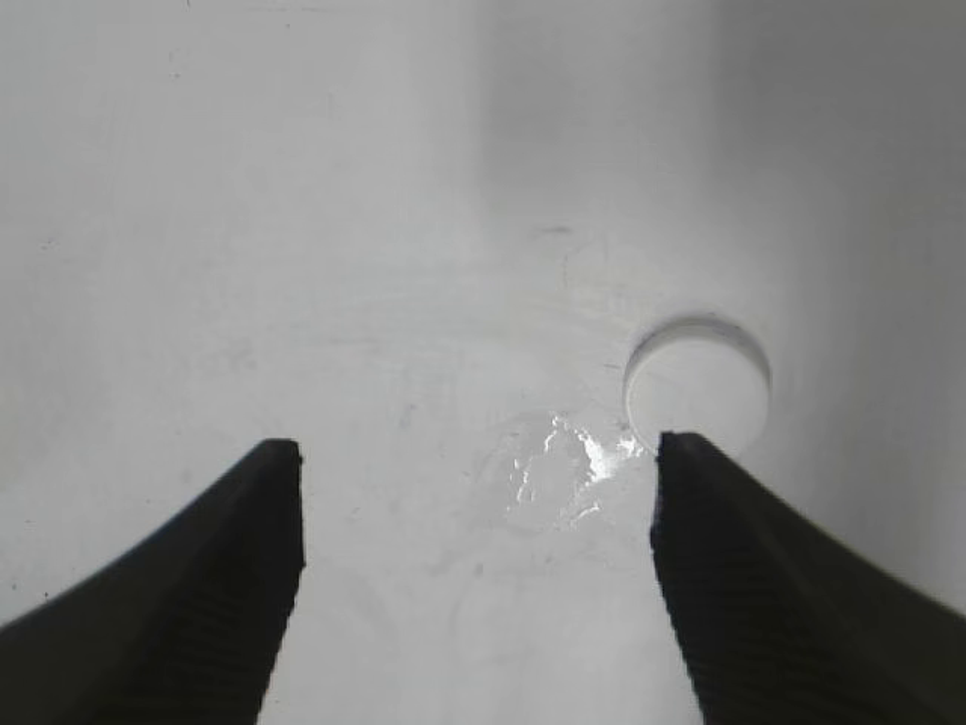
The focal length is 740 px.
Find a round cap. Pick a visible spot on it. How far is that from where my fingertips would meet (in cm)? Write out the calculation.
Where the fingertips would meet: pixel (479, 490), depth ≈ 12.1 cm
Round cap: pixel (698, 379), depth ≈ 21.1 cm
Ahead = object depth - fingertip depth = 21.1 - 12.1 = 9.0 cm
Right of the fingertips ≈ 6.1 cm
Down from the fingertips ≈ -1.3 cm
Distance = √(ahead² + right² + down²) = √(9.0² + 6.1² + (-1.3)²) = 10.9 cm
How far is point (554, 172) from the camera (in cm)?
20.6
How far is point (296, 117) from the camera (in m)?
0.218
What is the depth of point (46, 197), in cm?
25.7
